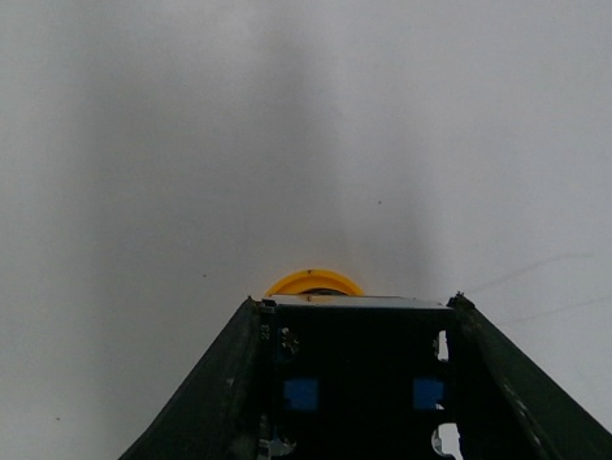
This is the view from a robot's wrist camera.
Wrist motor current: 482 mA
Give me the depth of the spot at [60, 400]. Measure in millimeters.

148 mm

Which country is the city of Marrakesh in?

Marrakesh is in Morocco.

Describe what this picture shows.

A dark gripper at the bottom of the view partly hides a round yellow-orange object with a dark middle on a plain pale grey surface with a few faint marks.

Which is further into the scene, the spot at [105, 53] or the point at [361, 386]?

the spot at [105, 53]

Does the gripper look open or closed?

It looks open

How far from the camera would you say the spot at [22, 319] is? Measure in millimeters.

149 mm

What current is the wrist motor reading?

482 mA

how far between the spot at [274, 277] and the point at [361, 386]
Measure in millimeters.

76 mm

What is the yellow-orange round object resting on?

It is resting on a plain pale grey surface.

